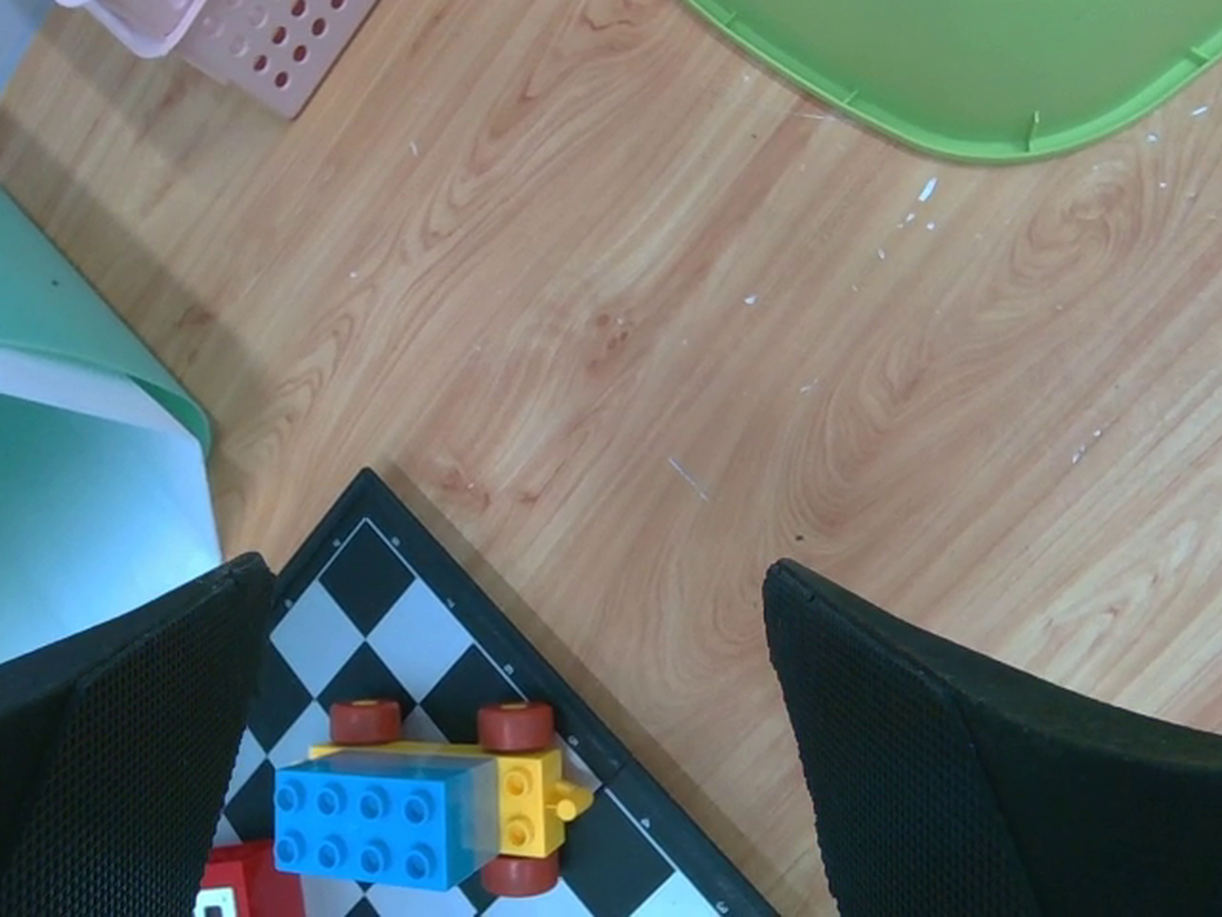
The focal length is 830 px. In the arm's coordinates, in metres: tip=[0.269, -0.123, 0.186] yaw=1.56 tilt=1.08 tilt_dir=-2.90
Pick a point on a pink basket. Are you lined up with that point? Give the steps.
Pink basket: pixel (264, 46)
Going straight down, the gripper lands at: (718, 586)
Error right in the image: about -0.187 m
Error up in the image: about 0.235 m
Image right, in the arm's axes = (cos(yaw), sin(yaw)) = (cos(1.56), sin(1.56)) = (0.011, 1.000)
Image up, in the arm's axes = (-sin(yaw), cos(yaw)) = (-1.000, 0.011)
Move = error right * image right + error up * image up = -0.187 * (0.011, 1.000) + 0.235 * (-1.000, 0.011) = (-0.237, -0.184) m
Target = tip + move = (0.269, -0.123) + (-0.237, -0.184) = (0.032, -0.307) m
Distance to move = sqrt((-0.237)^2 + (-0.184)^2) = 0.300 m
Lined up (within 0.02 m)? 0.300 >= 0.02, so no
